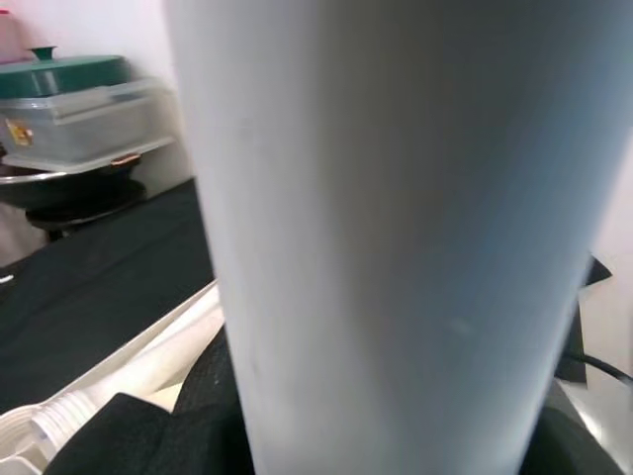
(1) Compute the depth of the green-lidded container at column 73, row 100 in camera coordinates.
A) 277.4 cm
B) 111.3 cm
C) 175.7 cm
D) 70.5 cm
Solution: D
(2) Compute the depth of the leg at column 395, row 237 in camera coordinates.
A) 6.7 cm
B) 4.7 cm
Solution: B
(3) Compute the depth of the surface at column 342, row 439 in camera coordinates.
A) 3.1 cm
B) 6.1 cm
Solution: B
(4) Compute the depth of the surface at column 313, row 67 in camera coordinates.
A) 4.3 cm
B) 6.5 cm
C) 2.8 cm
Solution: A
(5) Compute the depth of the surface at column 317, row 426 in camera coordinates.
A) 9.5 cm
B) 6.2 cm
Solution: B
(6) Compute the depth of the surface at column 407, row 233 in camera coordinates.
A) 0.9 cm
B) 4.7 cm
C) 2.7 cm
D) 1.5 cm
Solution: B
